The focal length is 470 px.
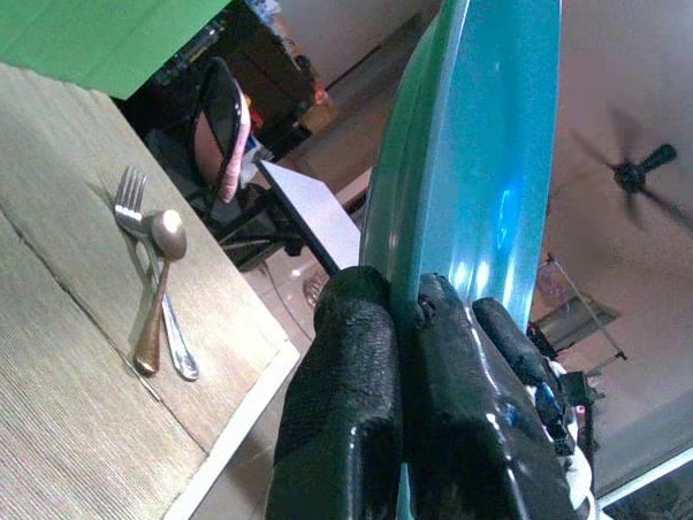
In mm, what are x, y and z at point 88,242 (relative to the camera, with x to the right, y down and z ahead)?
(-175, -12, 320)

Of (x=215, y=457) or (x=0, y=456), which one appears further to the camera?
(x=215, y=457)

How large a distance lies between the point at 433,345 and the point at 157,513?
227 mm

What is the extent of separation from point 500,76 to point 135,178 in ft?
1.087

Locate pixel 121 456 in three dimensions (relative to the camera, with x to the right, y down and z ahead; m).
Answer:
(-0.114, 0.099, 0.239)

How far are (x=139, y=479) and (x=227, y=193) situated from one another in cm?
95.6

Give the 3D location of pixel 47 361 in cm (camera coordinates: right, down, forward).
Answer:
(-14.9, 5.1, 23.6)

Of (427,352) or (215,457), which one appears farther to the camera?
(215,457)

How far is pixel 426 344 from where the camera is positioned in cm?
7.3

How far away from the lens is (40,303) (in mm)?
255

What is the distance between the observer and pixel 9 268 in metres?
0.251

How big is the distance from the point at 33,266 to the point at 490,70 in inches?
10.24

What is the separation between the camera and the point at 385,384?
0.064 m

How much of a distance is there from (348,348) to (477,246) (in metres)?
0.170

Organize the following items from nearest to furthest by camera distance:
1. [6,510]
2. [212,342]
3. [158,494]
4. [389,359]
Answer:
[389,359] < [6,510] < [158,494] < [212,342]

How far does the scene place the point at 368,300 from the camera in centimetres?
7.9

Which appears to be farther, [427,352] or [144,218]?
[144,218]

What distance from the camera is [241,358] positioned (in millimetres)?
400

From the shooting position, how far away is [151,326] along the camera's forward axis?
31.8cm

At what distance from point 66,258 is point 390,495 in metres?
0.292

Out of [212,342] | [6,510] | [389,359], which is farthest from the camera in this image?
[212,342]

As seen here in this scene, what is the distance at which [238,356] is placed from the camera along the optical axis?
1.305 ft

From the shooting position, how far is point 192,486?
0.270m
